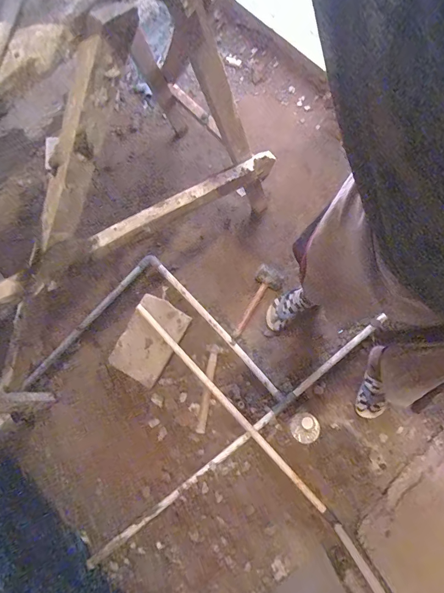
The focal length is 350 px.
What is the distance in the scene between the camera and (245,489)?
1234 mm

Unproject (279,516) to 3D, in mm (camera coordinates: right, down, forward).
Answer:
(198, 760, 1208)

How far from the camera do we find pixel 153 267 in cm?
135.0

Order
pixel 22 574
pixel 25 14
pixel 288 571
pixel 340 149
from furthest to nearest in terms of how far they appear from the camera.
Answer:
pixel 340 149 → pixel 288 571 → pixel 22 574 → pixel 25 14

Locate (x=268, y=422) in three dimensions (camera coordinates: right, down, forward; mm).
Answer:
(169, 457, 1272)

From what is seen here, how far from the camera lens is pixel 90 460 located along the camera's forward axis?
1265mm

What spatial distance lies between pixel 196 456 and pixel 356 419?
0.603 meters

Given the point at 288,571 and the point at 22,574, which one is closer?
the point at 22,574

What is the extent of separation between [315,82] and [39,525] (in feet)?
6.534

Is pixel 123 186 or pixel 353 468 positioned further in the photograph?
pixel 123 186

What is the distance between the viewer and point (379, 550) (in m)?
0.934

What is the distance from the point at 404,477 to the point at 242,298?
32.74 inches

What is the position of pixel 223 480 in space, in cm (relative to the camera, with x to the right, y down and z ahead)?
(0.7, 64.8, 123.4)

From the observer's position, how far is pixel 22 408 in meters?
1.140

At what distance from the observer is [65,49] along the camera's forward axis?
1.632ft

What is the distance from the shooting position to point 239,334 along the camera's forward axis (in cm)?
135.9

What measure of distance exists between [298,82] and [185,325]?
1162 millimetres

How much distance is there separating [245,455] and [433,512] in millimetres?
579

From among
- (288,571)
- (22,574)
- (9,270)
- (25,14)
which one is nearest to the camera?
(25,14)

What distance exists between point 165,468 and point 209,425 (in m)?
0.219

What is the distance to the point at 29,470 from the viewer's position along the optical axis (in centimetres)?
119.9

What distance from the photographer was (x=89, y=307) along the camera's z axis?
1382 mm

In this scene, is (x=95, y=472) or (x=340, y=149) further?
(x=340, y=149)
